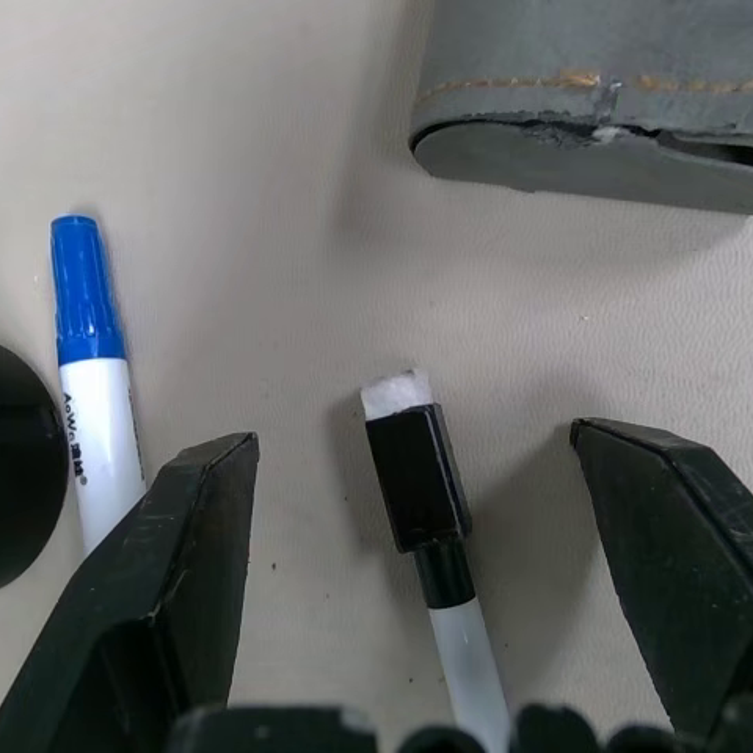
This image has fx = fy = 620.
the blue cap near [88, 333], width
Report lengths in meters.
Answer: Close to 0.011 m.
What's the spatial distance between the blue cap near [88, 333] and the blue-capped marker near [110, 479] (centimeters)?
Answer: About 2.9 cm, straight-line.
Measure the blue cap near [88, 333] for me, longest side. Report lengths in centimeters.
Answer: Estimated 2.9 cm.
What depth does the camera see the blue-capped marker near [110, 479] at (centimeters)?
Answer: Around 12.0 cm.
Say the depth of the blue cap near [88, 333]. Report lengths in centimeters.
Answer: I'd say 12.2 cm.
